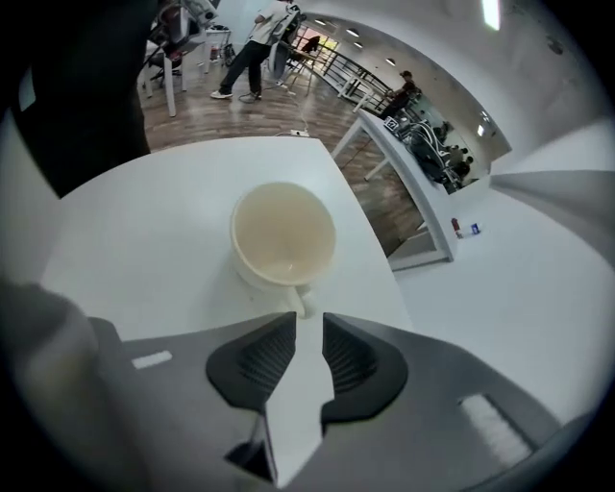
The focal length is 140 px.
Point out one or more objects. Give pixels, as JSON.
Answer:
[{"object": "cup", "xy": [282, 233]}]

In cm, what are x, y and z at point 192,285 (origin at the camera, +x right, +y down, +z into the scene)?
(-12.9, 4.7, 13.0)

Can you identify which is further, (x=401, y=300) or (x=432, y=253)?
(x=432, y=253)

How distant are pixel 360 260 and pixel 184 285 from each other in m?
0.253

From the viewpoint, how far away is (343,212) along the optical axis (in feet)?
0.851

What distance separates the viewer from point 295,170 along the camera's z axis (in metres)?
0.244

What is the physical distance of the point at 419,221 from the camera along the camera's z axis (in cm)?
206.9

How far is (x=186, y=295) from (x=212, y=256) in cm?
5.3

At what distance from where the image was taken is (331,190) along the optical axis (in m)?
0.264

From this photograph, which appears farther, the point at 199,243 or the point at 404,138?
the point at 404,138

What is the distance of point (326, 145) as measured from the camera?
1.601 meters

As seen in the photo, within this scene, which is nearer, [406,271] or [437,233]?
[437,233]

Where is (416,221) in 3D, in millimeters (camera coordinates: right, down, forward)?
(1710, -346, 2018)

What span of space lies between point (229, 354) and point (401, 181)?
9.872 ft

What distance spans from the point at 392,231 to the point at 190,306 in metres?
1.874

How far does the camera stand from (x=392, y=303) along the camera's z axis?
246 millimetres

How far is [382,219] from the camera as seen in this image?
1.597 m

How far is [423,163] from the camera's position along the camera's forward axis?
2.464 feet
